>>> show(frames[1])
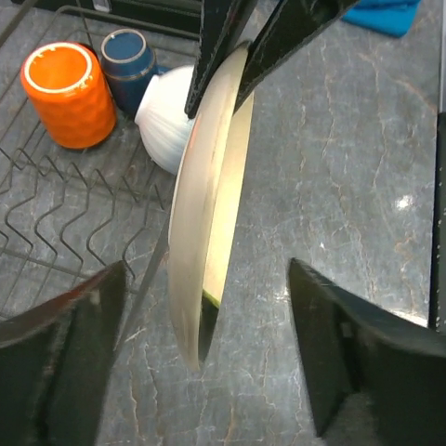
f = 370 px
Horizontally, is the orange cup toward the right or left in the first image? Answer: left
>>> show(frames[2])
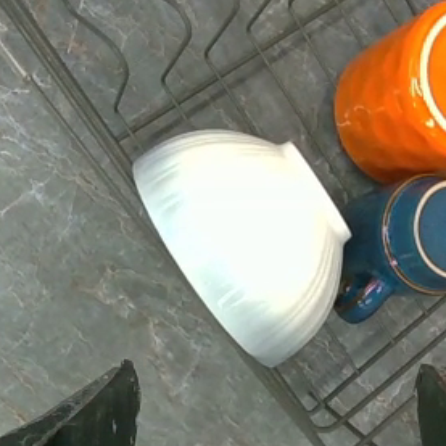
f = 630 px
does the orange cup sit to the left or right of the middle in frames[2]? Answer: right
